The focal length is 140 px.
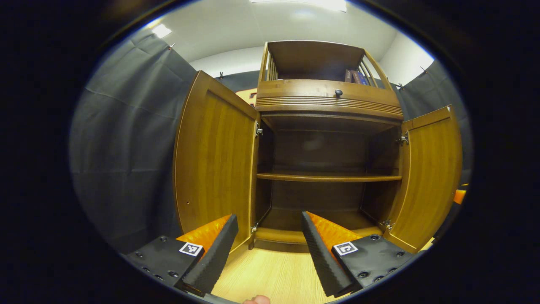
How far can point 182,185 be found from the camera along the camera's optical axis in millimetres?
179

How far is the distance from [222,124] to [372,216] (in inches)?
31.25

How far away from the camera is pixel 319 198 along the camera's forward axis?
72.3 cm

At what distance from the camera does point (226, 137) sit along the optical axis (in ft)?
0.980

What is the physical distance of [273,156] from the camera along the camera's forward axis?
760mm

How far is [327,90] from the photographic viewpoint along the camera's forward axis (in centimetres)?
40.1

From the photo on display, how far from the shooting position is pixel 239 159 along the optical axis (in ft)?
1.188

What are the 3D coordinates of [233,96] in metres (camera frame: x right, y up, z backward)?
(-0.088, 0.164, -0.301)

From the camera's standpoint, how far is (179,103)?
2.566 ft

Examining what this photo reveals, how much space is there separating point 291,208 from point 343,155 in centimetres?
47.9

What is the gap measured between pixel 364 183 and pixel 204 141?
848mm

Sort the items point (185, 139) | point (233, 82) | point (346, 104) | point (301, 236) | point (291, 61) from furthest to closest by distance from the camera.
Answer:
point (233, 82)
point (291, 61)
point (301, 236)
point (346, 104)
point (185, 139)

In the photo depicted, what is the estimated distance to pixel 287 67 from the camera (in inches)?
30.56

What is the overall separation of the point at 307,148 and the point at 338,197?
38.5 centimetres

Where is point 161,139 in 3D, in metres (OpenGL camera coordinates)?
(-0.691, 0.105, -0.662)

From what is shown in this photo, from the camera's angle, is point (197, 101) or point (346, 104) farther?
point (346, 104)

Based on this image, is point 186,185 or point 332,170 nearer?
point 186,185

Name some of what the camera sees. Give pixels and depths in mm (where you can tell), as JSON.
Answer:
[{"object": "shoe cabinet", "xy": [327, 105], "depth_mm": 394}, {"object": "small dark knob", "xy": [338, 92], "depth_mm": 369}, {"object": "light wooden floor", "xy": [274, 278]}]
